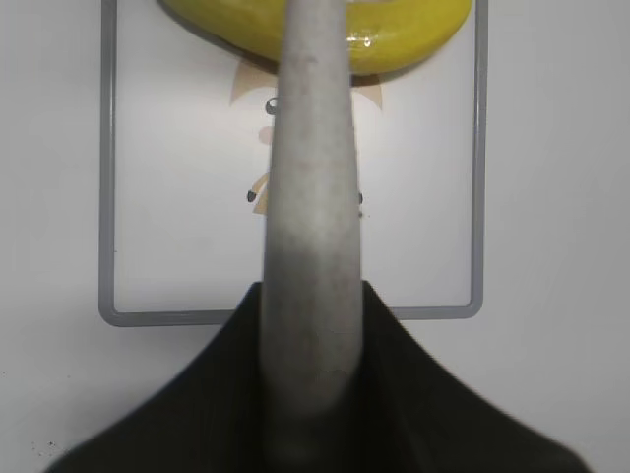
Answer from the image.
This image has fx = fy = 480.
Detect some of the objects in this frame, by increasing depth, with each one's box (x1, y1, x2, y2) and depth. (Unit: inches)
- yellow banana: [162, 0, 472, 75], 10.0 in
- white tray: [99, 0, 487, 326], 10.8 in

